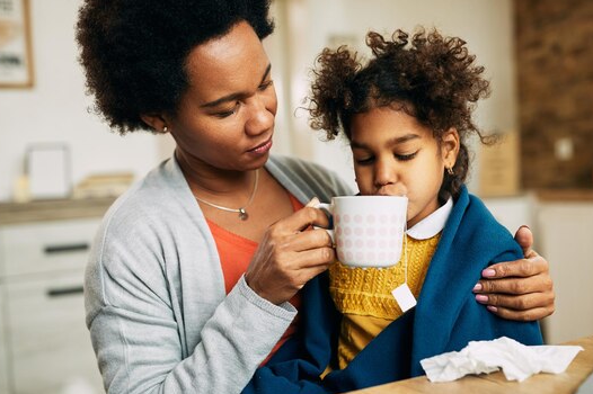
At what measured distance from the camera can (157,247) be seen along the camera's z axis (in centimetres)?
119

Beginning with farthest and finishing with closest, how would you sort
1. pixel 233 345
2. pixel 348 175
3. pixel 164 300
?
pixel 348 175 → pixel 164 300 → pixel 233 345

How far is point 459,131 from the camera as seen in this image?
130 cm

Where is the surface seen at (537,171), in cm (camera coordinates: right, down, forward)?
(180, -19, 463)

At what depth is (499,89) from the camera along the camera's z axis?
186 inches

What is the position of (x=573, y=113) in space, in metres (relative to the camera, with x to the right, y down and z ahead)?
(1.90, -0.58, 4.27)

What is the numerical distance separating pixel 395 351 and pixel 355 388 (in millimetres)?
92

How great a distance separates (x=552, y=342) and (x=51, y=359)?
276cm

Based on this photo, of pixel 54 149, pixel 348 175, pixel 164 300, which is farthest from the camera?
pixel 348 175

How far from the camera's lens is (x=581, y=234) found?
11.7 ft

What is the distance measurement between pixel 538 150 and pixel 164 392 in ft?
13.7

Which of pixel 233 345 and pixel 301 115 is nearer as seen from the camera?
pixel 233 345

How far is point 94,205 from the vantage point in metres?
2.73

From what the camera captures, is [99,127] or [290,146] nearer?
[99,127]

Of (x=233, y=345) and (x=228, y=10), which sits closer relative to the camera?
(x=233, y=345)

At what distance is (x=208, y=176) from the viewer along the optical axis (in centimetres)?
137

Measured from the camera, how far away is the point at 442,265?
3.53 feet

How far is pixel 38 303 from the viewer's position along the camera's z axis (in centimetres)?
261

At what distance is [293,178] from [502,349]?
80 cm

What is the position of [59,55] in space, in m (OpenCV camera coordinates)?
(-1.25, -0.75, 3.30)

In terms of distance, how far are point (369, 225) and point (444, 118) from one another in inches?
17.6

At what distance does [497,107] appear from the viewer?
15.5 feet

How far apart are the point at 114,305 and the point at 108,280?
5cm
